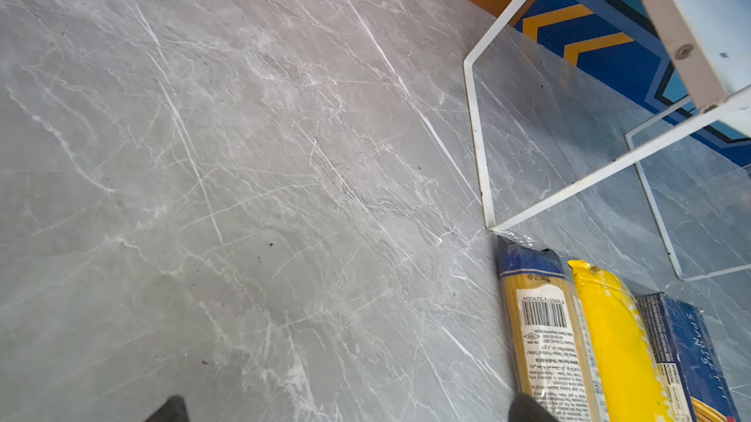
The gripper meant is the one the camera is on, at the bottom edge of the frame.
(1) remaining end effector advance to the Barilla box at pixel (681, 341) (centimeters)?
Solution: approximately 15.0 centimeters
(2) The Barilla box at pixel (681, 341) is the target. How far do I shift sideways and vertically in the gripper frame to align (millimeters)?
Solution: right 291 millimeters / down 125 millimeters
